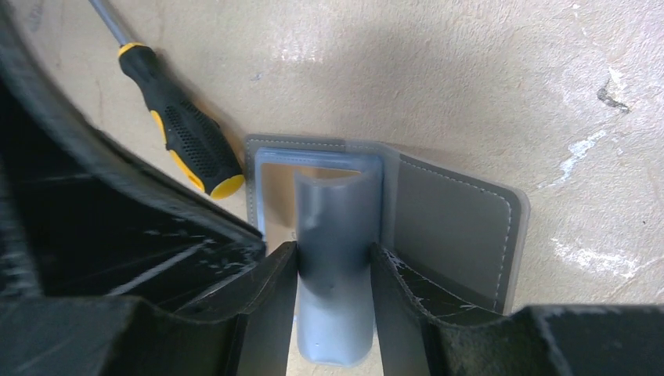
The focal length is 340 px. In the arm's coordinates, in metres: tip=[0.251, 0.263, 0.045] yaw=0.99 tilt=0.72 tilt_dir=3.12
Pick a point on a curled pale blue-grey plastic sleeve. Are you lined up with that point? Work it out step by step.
Curled pale blue-grey plastic sleeve: pixel (335, 211)
Going straight down, the gripper lands at: (334, 252)
Offset right in the image ≈ 0.007 m
Offset up in the image ≈ 0.022 m
Image right, in the arm's axes = (cos(yaw), sin(yaw)) = (cos(0.99), sin(0.99)) = (0.549, 0.836)
Image up, in the arm's axes = (-sin(yaw), cos(yaw)) = (-0.836, 0.549)
Move = offset right · image right + offset up · image up = 0.007 · (0.549, 0.836) + 0.022 · (-0.836, 0.549) = (-0.015, 0.018) m
Target = tip + move = (0.251, 0.263) + (-0.015, 0.018) = (0.236, 0.281) m
Distance to move = √((-0.015)² + 0.018²) = 0.023 m
Lined up (within 0.02 m)? 0.023 ≥ 0.02, so no
